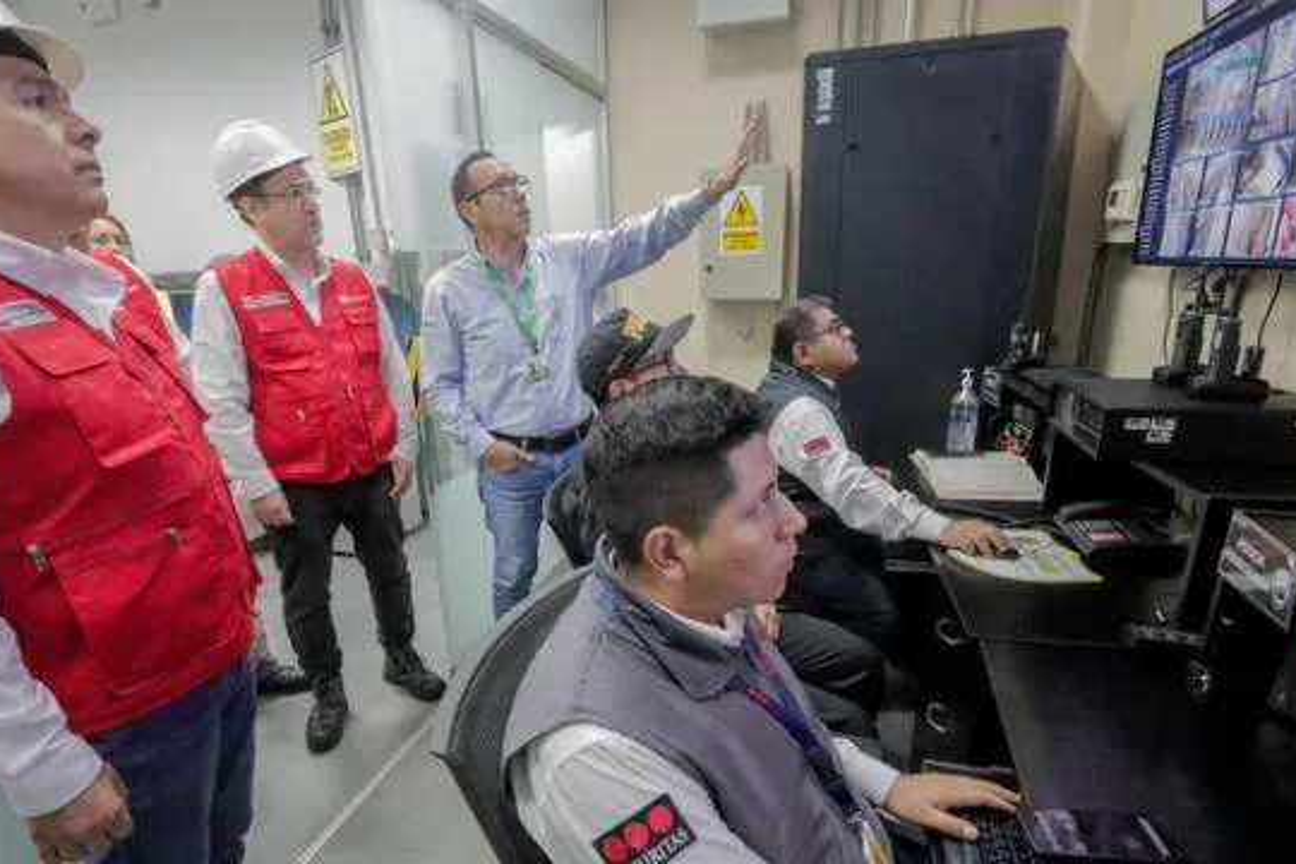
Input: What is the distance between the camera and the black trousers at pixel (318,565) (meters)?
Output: approx. 1.902 meters
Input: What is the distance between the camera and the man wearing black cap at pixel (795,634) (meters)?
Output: approx. 1.612 meters
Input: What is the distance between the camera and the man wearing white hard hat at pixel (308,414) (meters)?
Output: approx. 1.784 meters
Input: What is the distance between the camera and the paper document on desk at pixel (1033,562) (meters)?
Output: approx. 1.510 meters
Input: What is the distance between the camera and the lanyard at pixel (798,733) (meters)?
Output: approx. 1.023 meters
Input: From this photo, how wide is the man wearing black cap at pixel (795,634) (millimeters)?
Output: approx. 549 millimeters
